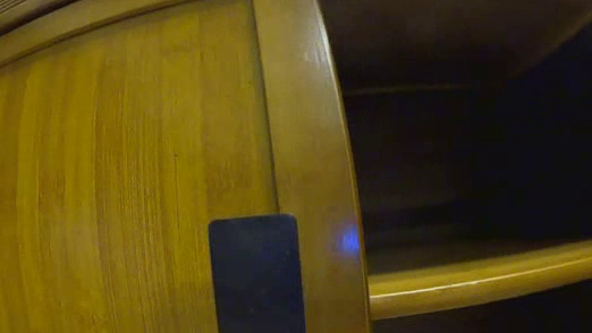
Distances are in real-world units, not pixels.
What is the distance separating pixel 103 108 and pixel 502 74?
1.607 feet

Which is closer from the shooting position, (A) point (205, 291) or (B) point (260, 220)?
(B) point (260, 220)

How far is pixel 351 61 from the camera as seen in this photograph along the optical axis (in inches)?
16.19

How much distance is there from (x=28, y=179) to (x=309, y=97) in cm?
17.0

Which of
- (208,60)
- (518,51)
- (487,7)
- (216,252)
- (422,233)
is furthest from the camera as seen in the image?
(422,233)

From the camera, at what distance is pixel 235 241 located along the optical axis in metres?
0.120

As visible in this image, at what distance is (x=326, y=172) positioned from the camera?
167 mm

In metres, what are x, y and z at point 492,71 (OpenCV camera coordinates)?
(0.278, -0.162, 0.448)

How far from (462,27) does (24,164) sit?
390 mm

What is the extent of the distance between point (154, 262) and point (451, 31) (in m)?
0.352

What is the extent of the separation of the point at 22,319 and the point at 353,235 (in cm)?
20.4

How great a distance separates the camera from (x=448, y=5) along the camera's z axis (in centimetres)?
26.8

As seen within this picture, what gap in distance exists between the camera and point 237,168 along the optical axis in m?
0.172

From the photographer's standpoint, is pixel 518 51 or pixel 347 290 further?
pixel 518 51

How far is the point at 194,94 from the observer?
0.594 ft

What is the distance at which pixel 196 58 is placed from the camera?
0.609 ft

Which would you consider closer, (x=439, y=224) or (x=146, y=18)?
(x=146, y=18)

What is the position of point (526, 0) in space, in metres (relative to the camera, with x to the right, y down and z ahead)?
(0.201, -0.174, 0.239)

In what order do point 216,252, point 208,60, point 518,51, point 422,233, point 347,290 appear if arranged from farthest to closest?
point 422,233 > point 518,51 > point 208,60 > point 347,290 > point 216,252

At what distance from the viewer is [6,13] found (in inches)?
8.26

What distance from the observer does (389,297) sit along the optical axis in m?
0.155

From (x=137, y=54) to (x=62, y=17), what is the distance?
0.285 feet

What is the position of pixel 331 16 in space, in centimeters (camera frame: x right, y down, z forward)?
(3.2, -14.8, 28.9)
